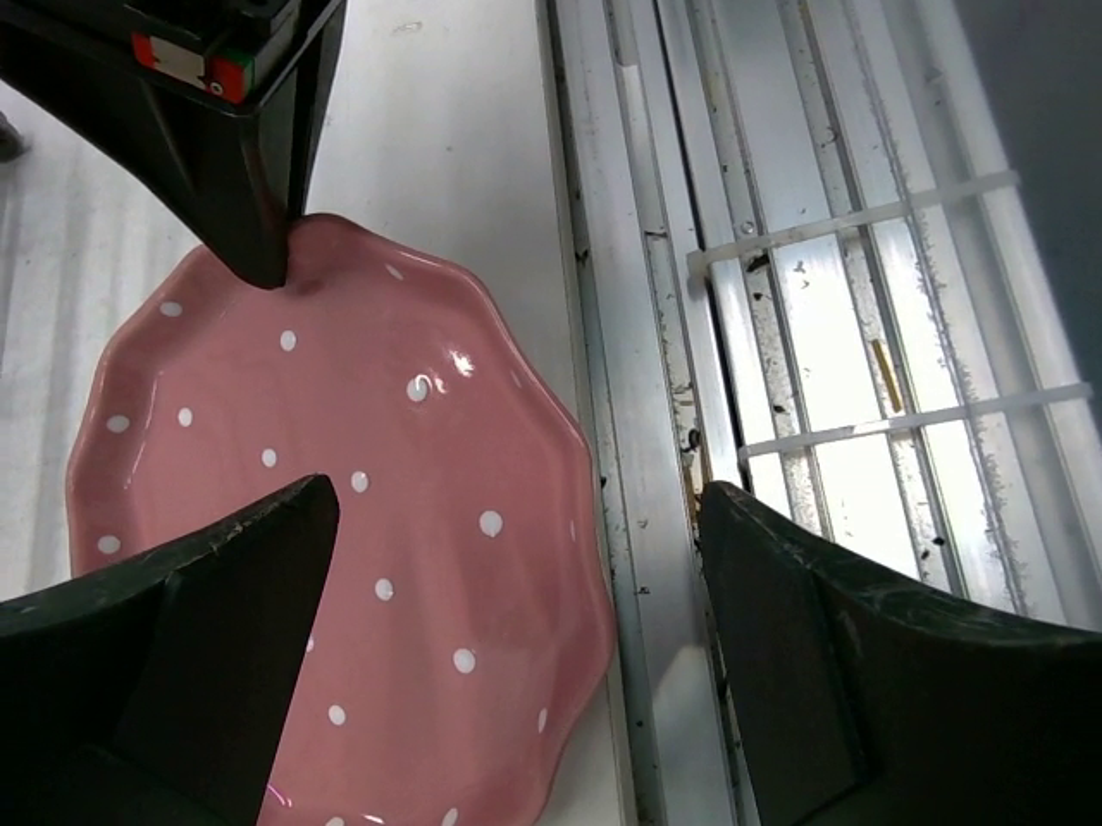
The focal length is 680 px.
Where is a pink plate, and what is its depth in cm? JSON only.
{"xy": [376, 374], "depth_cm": 20.0}
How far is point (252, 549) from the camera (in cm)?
10.8
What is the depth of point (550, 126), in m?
0.25
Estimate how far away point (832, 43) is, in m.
0.23
